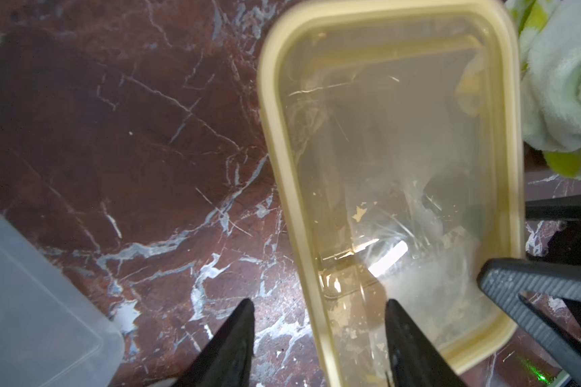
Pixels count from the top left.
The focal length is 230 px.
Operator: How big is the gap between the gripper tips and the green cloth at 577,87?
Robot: 0.204 m, roughly.
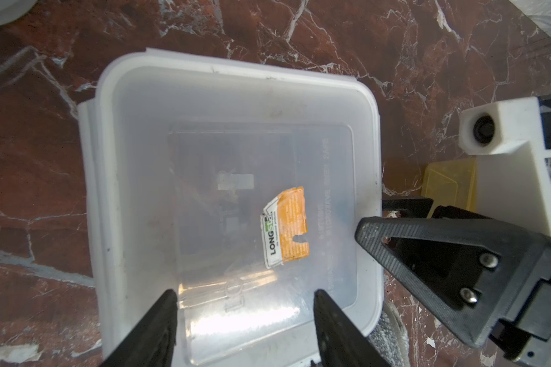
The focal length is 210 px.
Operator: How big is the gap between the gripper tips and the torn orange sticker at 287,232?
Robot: 0.059 m, roughly.
